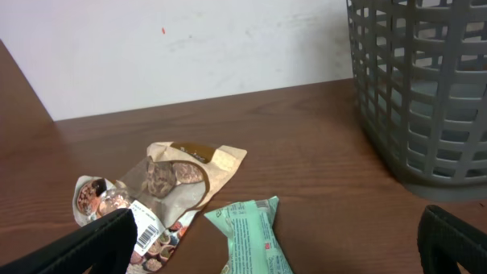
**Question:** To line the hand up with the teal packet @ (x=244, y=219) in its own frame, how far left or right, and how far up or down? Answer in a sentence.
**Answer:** The alignment correction needed for the teal packet @ (x=244, y=219) in the tool frame is 0.014 m left and 0.113 m down.

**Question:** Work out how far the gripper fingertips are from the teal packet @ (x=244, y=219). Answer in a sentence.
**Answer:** The gap from the gripper tips to the teal packet @ (x=244, y=219) is around 0.163 m.

